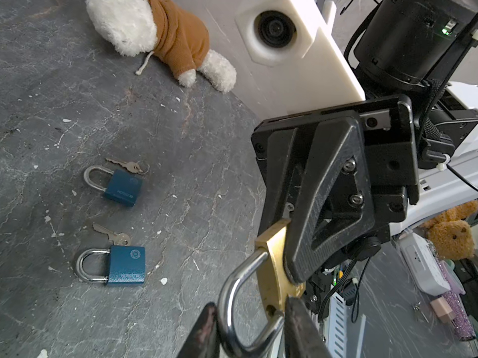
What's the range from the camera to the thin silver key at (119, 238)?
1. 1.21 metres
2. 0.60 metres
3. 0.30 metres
3

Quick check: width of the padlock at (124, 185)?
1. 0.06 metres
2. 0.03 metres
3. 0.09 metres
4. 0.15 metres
2

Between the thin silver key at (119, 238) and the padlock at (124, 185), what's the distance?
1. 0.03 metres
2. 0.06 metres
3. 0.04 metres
2

